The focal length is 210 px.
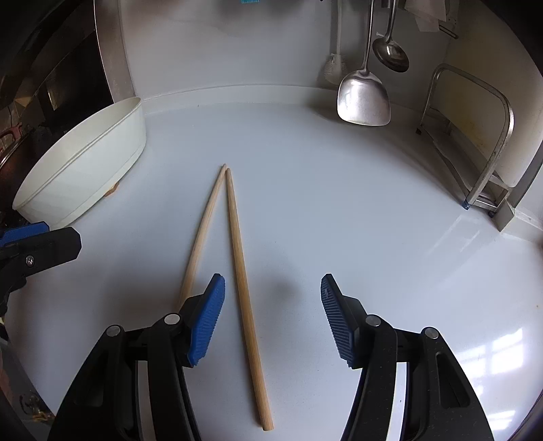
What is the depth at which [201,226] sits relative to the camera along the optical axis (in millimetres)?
174

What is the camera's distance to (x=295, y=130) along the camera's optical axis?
0.934 feet

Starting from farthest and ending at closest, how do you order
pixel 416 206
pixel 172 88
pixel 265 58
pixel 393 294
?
pixel 172 88, pixel 265 58, pixel 416 206, pixel 393 294

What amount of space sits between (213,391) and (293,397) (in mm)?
50

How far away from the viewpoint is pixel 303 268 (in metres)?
0.15

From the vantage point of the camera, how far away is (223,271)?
0.15m

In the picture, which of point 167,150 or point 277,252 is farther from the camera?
point 167,150

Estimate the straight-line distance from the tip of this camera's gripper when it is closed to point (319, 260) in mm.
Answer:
47

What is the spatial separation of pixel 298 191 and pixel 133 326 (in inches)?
7.48

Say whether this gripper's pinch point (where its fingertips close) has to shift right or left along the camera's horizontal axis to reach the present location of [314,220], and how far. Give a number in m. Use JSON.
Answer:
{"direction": "right", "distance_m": 0.036}

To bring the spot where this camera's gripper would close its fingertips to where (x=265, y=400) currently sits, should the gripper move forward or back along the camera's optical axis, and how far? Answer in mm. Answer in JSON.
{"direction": "back", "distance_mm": 33}

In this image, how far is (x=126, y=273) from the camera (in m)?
0.15

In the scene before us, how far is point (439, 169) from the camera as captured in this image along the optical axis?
0.784 ft

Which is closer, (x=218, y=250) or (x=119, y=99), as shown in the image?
(x=218, y=250)

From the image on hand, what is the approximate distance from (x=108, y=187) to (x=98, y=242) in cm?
8.0

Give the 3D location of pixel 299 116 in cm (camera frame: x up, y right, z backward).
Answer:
(19.5, 4.8, -31.7)

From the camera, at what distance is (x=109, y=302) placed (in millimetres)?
132

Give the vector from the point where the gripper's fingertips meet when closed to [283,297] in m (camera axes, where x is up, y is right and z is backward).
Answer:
(-0.009, 0.007, -0.011)

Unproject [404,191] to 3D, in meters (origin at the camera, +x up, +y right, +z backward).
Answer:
(0.047, 0.154, -0.205)

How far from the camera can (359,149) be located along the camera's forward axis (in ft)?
0.84

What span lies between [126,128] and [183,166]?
9.8 cm

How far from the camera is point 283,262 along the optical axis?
6.18 inches

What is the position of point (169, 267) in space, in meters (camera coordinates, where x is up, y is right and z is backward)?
(-0.030, -0.083, -0.154)

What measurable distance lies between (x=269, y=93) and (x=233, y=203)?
297mm

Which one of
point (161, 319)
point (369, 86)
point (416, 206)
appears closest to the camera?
point (161, 319)

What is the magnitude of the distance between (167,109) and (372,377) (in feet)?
1.83

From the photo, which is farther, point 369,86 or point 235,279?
point 369,86
